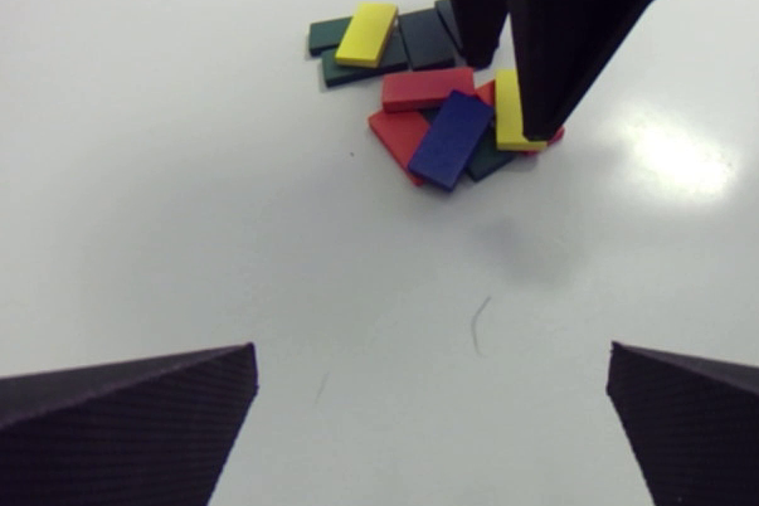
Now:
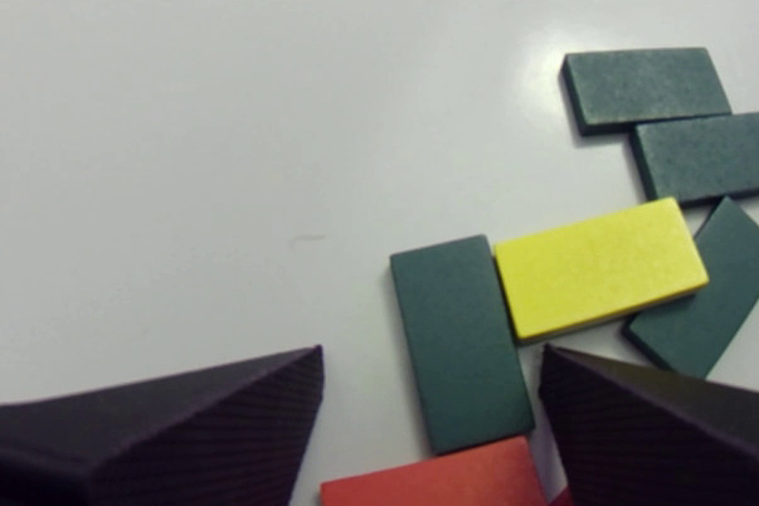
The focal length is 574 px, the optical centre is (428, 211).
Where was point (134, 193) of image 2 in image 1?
out of view
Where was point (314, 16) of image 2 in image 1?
out of view
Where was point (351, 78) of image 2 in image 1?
out of view
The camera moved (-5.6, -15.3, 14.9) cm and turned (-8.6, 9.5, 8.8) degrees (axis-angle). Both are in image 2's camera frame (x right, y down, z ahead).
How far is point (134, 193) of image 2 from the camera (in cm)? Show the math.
In image 1: out of view, so can't triangulate
Depth by eye ≈ 12.9 cm
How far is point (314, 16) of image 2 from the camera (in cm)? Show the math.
In image 1: out of view, so can't triangulate
Depth by eye ≈ 14.6 cm
